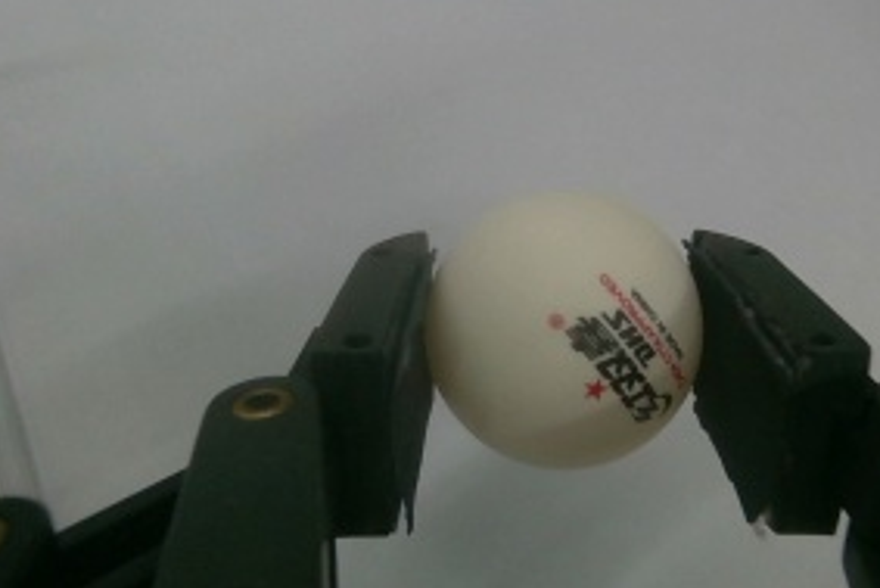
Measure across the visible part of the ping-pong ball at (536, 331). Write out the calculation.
Real size: about 3.5 cm
Edge pixels: (427, 331), (701, 331)
Apparent size = 701 - 427 = 274 px
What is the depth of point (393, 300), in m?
0.084
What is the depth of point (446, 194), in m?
0.199
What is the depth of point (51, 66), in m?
0.203
